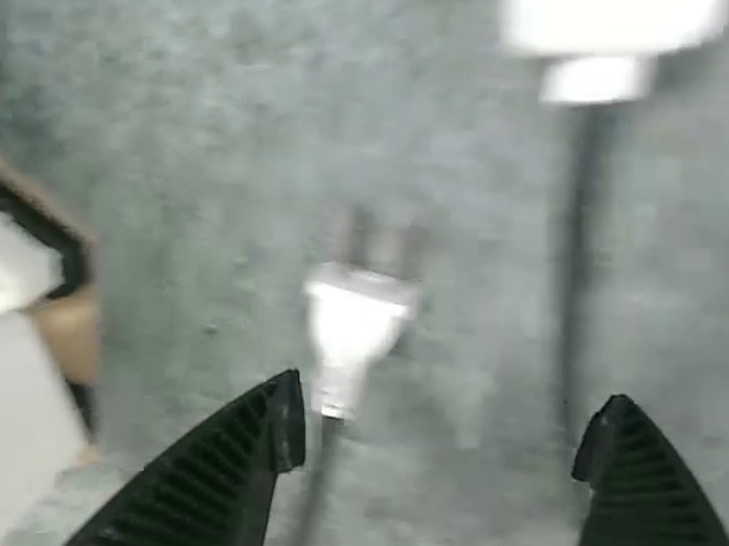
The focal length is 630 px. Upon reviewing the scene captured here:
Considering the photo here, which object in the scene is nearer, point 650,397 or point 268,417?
point 268,417

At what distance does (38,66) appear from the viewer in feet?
0.477

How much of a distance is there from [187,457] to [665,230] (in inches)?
3.99

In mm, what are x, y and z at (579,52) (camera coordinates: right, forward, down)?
(37, 111, -38)

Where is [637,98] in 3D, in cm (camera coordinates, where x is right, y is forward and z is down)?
(5.0, 11.8, -3.2)

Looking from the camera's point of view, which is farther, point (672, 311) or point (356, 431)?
point (356, 431)

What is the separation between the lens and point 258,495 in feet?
0.339

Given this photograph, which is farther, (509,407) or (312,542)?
(312,542)

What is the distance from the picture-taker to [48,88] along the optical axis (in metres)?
0.147

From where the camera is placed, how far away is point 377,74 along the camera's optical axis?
0.128m

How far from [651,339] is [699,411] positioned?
2.3cm

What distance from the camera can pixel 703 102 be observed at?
11.6 cm

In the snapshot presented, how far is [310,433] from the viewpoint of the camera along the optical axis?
0.585ft

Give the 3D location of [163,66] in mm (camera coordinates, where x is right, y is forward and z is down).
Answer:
(-44, 138, -45)

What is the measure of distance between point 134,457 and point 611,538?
15.8 centimetres

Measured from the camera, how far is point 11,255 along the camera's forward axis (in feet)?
0.506

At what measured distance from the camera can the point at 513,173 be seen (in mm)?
131

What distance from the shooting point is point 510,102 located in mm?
124

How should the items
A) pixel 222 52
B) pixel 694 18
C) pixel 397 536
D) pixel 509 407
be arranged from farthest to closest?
pixel 397 536
pixel 509 407
pixel 222 52
pixel 694 18

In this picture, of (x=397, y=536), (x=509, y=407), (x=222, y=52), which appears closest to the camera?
(x=222, y=52)

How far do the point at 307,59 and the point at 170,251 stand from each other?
0.061 m

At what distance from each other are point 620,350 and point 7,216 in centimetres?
15.3

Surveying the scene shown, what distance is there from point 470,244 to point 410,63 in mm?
41
